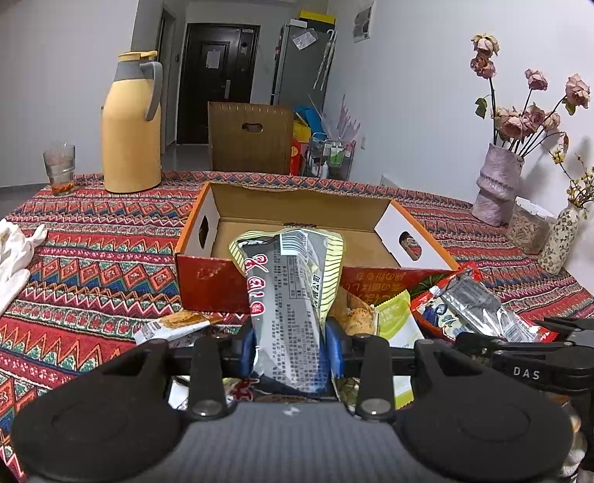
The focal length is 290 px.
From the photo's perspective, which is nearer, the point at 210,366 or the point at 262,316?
the point at 210,366

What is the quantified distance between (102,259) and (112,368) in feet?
1.118

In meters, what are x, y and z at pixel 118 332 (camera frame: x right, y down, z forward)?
(-0.178, 0.089, 0.238)

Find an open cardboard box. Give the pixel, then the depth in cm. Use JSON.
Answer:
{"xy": [212, 280], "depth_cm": 27.0}

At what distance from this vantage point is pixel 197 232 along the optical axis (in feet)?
1.094

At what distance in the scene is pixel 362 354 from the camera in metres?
0.096

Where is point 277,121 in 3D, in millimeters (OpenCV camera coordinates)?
(-84, -538, 1217)

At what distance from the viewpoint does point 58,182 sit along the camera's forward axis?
48.1cm

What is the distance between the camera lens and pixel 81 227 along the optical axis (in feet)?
1.297

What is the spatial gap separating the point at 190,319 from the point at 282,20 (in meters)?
4.974

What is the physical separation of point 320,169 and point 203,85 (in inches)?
125.79

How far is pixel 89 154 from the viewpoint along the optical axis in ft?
7.258

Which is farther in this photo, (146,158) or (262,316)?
(146,158)

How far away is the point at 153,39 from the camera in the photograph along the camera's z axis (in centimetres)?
231.5

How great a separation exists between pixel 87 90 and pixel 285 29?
2073mm

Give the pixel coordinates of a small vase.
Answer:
[559, 241]

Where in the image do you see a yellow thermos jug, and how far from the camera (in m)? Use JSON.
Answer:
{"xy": [130, 125], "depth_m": 0.480}

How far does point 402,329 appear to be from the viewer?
0.247 metres

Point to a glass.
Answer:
(59, 168)

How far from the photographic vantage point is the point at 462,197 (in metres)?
1.041

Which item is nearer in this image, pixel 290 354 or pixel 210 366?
pixel 210 366

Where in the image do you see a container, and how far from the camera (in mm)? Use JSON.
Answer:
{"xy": [533, 225], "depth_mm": 567}
